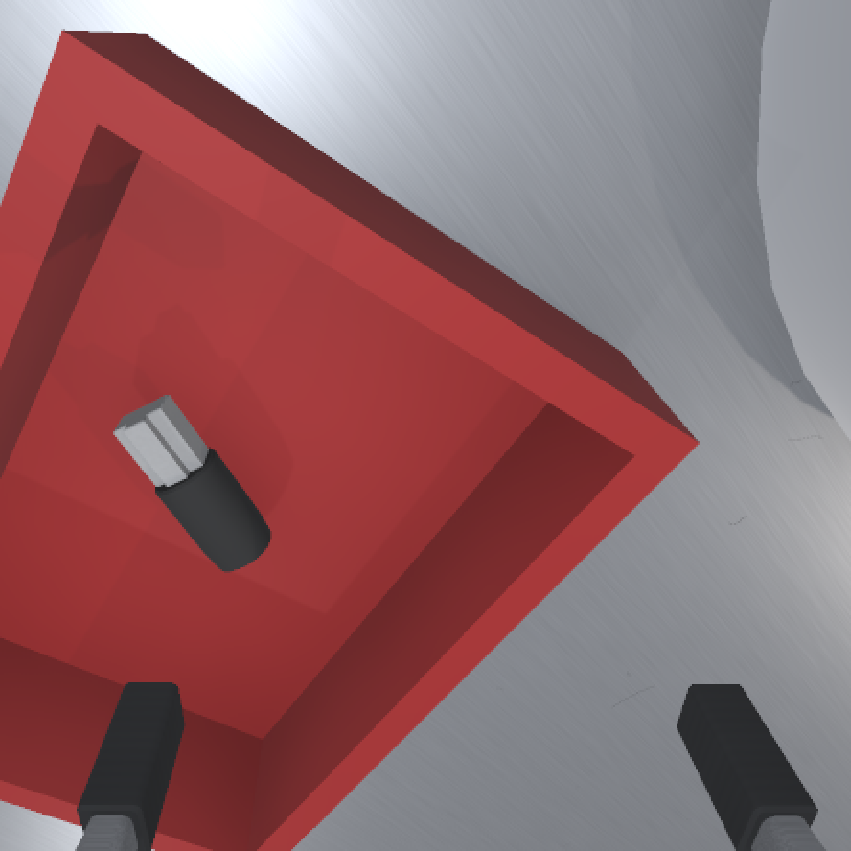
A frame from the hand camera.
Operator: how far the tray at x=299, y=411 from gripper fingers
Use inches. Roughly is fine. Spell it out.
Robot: three inches
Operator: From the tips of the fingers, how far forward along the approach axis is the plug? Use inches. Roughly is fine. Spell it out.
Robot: two inches
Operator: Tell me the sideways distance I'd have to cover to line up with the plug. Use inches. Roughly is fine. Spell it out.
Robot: left: two inches
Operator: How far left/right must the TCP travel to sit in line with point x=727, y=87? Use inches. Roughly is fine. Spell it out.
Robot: right: two inches
